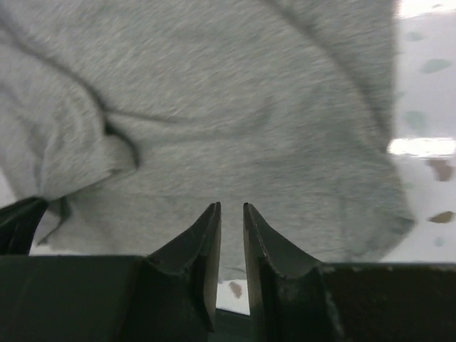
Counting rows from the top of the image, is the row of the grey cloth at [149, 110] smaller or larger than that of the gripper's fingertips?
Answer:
The row number is smaller for the grey cloth at [149, 110].
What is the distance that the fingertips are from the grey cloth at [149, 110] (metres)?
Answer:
0.141 meters, roughly.
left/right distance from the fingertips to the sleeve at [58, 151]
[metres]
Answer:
Should be 0.174 meters to the left.
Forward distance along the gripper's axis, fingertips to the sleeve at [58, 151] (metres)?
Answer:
0.114 meters.
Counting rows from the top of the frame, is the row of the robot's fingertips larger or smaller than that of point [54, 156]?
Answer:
The row number is larger for the robot's fingertips.
